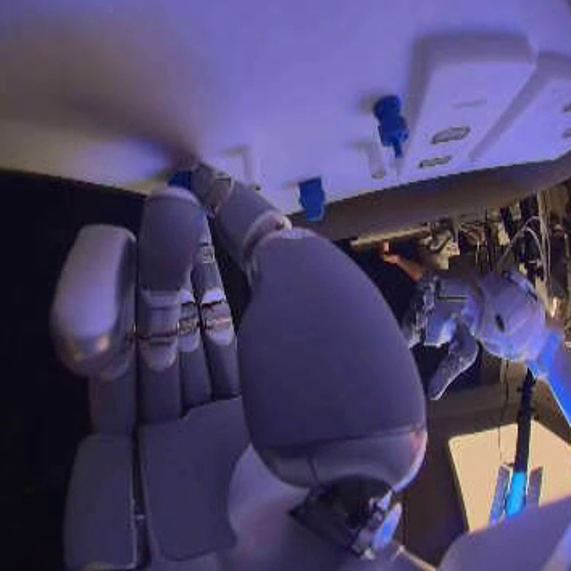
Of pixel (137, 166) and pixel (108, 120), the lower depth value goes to pixel (108, 120).
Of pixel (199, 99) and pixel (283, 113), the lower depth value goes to pixel (199, 99).
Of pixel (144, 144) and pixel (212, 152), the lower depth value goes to pixel (144, 144).
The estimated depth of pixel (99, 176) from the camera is 3.2 inches.
